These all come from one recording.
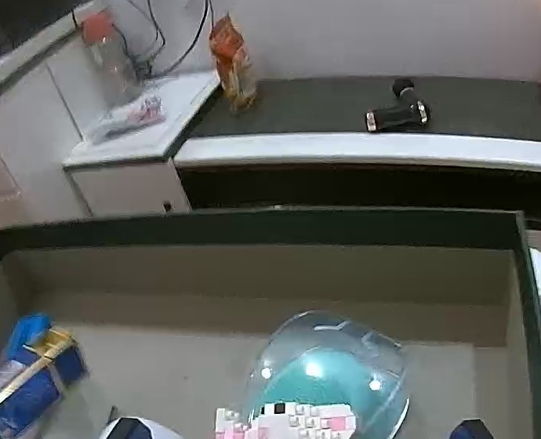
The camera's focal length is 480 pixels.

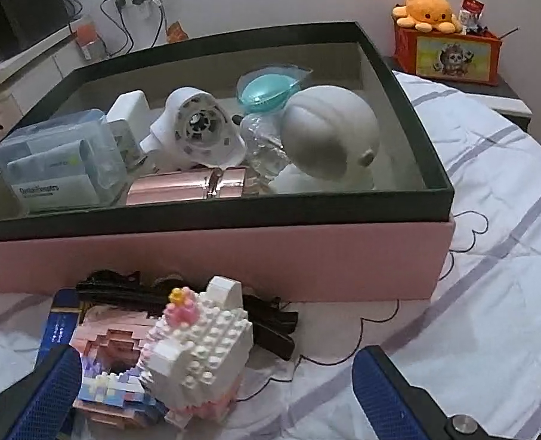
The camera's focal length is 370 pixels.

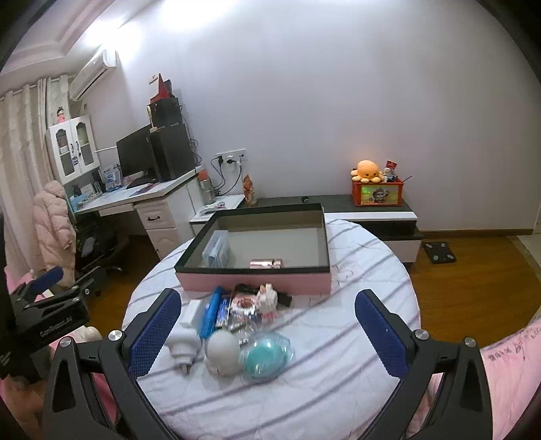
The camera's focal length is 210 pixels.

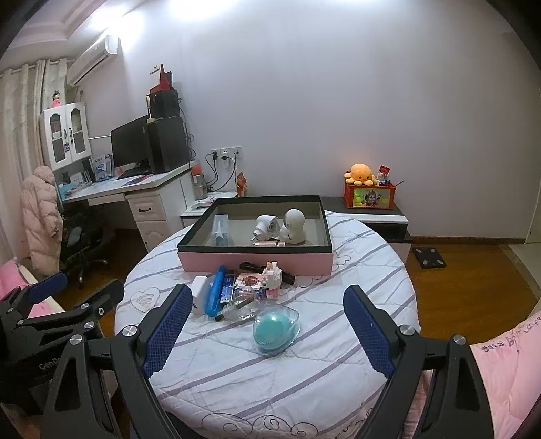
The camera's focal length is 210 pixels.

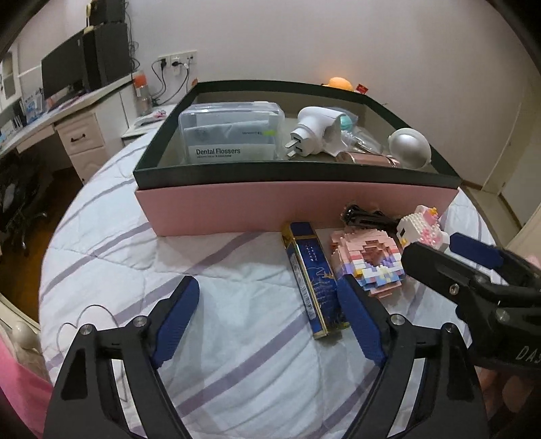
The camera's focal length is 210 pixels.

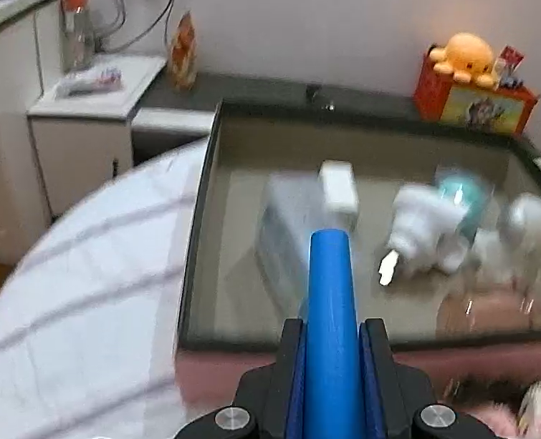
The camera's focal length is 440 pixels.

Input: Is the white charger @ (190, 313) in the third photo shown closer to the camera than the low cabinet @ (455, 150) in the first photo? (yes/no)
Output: Yes.
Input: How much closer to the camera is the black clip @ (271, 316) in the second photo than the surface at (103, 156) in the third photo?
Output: 160.2 centimetres.
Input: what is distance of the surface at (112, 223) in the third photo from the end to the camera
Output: Approximately 215.0 centimetres.
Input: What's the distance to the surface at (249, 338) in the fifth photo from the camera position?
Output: Approximately 10.3 centimetres.
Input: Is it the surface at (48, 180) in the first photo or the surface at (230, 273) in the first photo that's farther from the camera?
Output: The surface at (48, 180) in the first photo.
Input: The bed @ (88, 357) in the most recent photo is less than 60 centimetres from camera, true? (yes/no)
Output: Yes.
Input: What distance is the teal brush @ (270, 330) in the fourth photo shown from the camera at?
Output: Approximately 23.9 centimetres.
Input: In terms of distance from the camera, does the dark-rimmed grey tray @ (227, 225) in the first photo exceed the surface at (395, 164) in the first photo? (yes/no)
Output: No.
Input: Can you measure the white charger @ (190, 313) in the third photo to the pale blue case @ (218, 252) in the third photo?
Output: Approximately 14.4 centimetres.
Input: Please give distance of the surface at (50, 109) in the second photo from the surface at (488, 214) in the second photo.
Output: Approximately 35.1 centimetres.
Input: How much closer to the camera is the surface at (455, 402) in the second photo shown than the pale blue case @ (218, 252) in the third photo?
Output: 28.6 centimetres.
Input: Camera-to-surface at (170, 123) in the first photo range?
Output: Approximately 108.5 centimetres.
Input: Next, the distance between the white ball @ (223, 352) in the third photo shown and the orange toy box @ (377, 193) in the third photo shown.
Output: Approximately 126.7 centimetres.
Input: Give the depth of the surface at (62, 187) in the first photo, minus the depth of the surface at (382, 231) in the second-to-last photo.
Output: 97.8 centimetres.
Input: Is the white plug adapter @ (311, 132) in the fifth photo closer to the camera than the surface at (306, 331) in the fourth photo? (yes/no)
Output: Yes.
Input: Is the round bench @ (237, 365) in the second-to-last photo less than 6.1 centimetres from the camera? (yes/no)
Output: No.
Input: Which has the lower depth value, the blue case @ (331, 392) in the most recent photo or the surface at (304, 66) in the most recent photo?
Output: The blue case @ (331, 392) in the most recent photo.
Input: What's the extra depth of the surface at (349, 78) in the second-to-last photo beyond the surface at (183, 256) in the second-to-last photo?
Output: Approximately 88.5 centimetres.
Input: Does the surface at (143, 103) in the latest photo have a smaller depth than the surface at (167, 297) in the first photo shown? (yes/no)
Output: No.
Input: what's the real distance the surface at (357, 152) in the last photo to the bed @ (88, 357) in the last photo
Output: Approximately 28.0 centimetres.
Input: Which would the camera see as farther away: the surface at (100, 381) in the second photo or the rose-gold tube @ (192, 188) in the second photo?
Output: The rose-gold tube @ (192, 188) in the second photo.
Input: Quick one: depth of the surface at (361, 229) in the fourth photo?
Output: Approximately 47.9 centimetres.
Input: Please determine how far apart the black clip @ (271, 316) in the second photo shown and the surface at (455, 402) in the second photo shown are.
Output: Approximately 8.4 centimetres.
